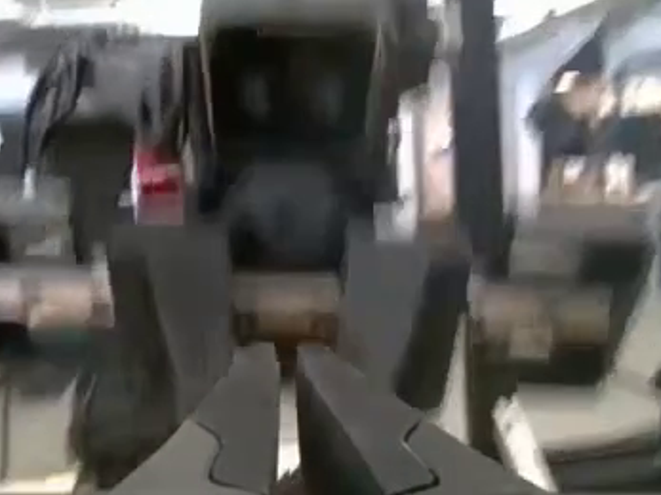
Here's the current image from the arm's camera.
### Work out how far the spot at pixel (311, 124) is from the camera's viewpoint. Reply in plain English.
Its depth is about 16.9 cm.

### How far is the spot at pixel (200, 455) from where the picture was taken? Reply in plain English.
6.4 cm from the camera.

### Report the depth value at the spot at pixel (635, 99). Reply in plain English.
I'd estimate 423.0 cm.

### Of the spot at pixel (387, 18) and the spot at pixel (600, 455), which sits deeper in the scene? Reply in plain English.
The spot at pixel (600, 455) is the farther one.

